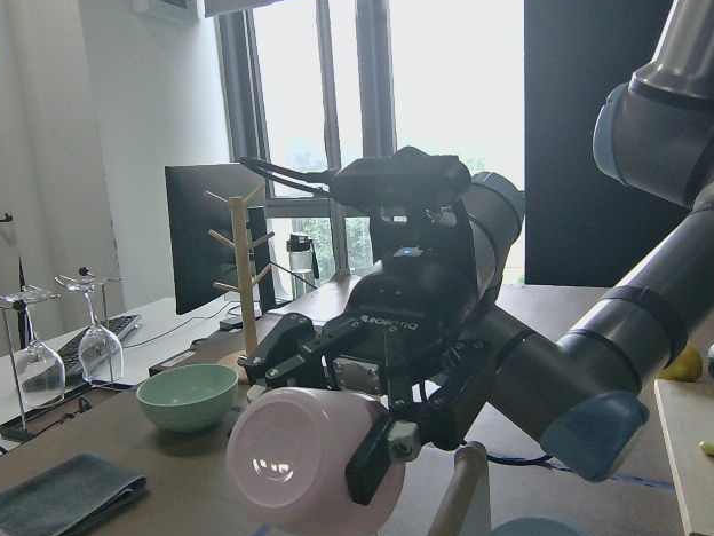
- Can you estimate how far the surface at (50, 226) is from the surface at (87, 41)? Report lengths in mm.
= 858
- Which sits in front relative to the camera, the surface at (6, 243) or the surface at (701, 237)?
= surface at (701, 237)
- what depth is the surface at (10, 386) at
Report lengths in mm.
= 1153
- Measure how far the surface at (378, 246) and the surface at (6, 243) are from each other. Report lengths in mm.
= 2757
- How far does the surface at (378, 246) lie from the point of view of this shot? Report lengths in mm.
= 371
- Would you say the surface at (381, 419) is behind the surface at (50, 226), depth-wise, from the camera's view?
= no
- Depth reading at the surface at (87, 41)? Report lengths in mm.
= 2191
